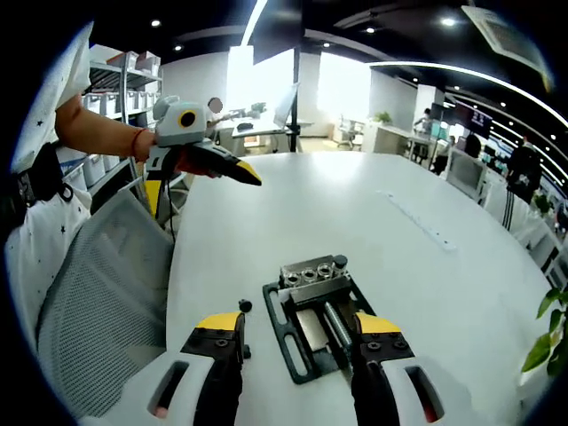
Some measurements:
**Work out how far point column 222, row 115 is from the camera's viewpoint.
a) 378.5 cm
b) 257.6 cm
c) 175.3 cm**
b) 257.6 cm

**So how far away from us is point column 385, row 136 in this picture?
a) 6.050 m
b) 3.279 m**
b) 3.279 m

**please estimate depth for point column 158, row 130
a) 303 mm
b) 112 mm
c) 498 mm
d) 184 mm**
d) 184 mm

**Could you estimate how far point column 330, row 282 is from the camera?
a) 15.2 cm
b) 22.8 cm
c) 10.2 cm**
b) 22.8 cm

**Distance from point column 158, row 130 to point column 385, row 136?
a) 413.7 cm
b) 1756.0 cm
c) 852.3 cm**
a) 413.7 cm

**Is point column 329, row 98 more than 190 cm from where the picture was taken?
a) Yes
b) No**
a) Yes

